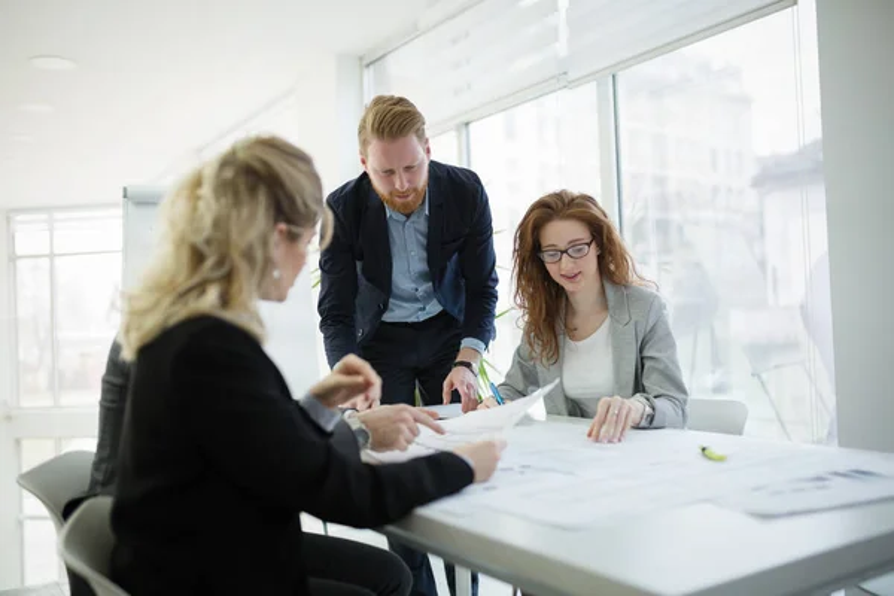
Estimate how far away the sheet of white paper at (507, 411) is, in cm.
168.8
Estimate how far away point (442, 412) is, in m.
2.266
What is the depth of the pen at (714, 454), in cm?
142.0
